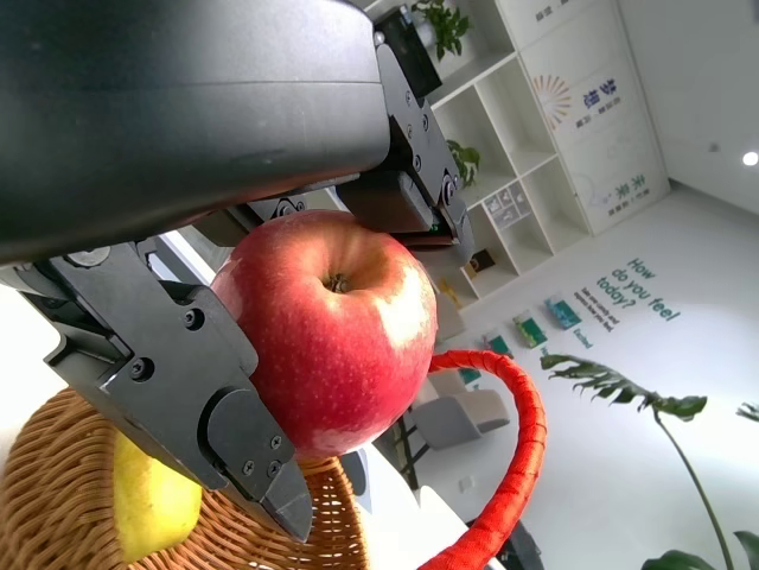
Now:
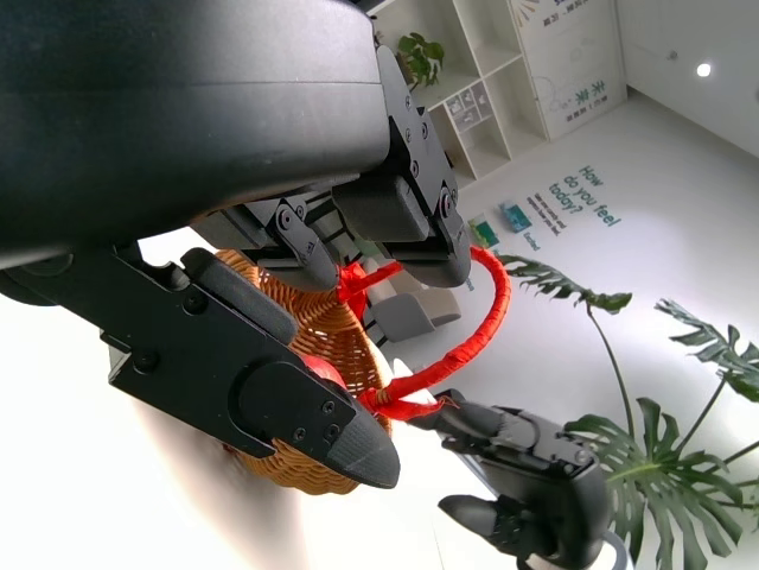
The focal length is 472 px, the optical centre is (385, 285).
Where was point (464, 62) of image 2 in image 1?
[500, 164]
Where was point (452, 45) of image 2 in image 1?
[487, 150]
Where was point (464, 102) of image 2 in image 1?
[502, 201]
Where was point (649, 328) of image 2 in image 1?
[731, 437]
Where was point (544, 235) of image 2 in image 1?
[596, 332]
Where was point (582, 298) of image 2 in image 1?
[648, 403]
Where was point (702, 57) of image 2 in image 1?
[745, 147]
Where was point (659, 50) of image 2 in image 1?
[699, 143]
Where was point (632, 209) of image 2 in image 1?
[691, 302]
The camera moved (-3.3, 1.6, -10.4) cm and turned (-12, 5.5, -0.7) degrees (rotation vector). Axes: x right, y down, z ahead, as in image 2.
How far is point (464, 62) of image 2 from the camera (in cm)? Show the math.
In image 1: (500, 164)
Lens distortion: small
Corrected for the turn = (500, 164) rotated by (12, -5.5, 0.7) degrees = (462, 56)
Shift in y = 56 - 62 = -6 px, too small to triangulate
Estimated depth: about 365.1 cm
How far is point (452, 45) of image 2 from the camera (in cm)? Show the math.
In image 1: (487, 150)
Lens distortion: small
Corrected for the turn = (487, 150) rotated by (12, -5.5, 0.7) degrees = (449, 39)
Shift in y = 39 - 45 = -6 px, too small to triangulate
Estimated depth: about 363.6 cm
